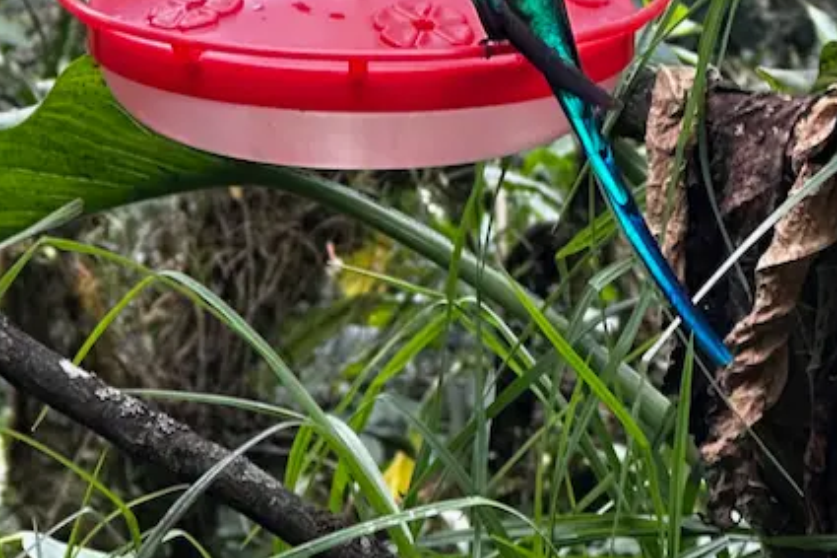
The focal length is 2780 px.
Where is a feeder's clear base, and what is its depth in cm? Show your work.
Position in the image: (343, 129)
Edges: (119, 101), (564, 133)
Apparent size = sqrt((564 - 119)**2 + (133 - 101)**2) = 446 px
True size ~ 14.5 cm
Depth = focal length * true size / apparent size = 2780 * 14.5 / 446 = 90.4 cm
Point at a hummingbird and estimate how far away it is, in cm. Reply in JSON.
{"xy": [556, 56], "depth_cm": 86.8}
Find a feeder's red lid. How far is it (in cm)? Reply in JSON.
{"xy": [337, 22], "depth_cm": 91.1}
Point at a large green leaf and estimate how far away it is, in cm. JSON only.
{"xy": [38, 170], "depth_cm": 119.2}
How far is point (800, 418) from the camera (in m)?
0.96
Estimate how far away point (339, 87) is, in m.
0.86
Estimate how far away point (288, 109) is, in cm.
88.1
